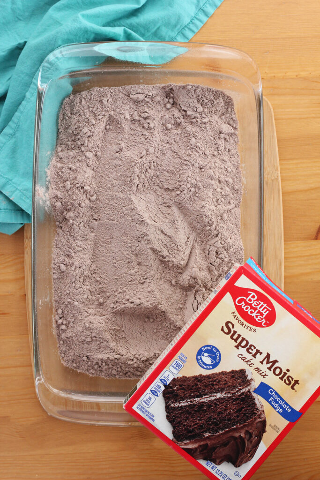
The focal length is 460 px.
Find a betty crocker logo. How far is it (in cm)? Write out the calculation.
Position in the image: (253, 306)
Opposite edges: (231, 287), (273, 323)
Span in the image = √((273 − 231)² + (323 − 287)²) = 55 px
Physical span ≈ 4.8 cm
Depth = focal length × physical span ÷ span in the image = 460 × 4.8 ÷ 55 = 40.1 cm
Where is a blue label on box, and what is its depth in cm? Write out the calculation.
Position in the image: (277, 402)
Opposite edges: (258, 385), (297, 419)
Span in the image = √((297 − 258)² + (419 − 385)²) = 52 px
Physical span ≈ 4.5 cm
Depth = focal length × physical span ÷ span in the image = 460 × 4.5 ÷ 52 = 39.8 cm
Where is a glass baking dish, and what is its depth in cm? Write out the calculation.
Position in the image: (110, 73)
Opposite edges: (49, 413), (176, 44)
Span in the image = √((176 − 49)² + (413 − 44)²) = 390 px
Physical span ≈ 44.7 cm
Depth = focal length × physical span ÷ span in the image = 460 × 44.7 ÷ 390 = 52.7 cm
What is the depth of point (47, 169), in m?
0.514
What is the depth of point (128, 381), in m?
0.512
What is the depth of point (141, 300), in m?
0.479
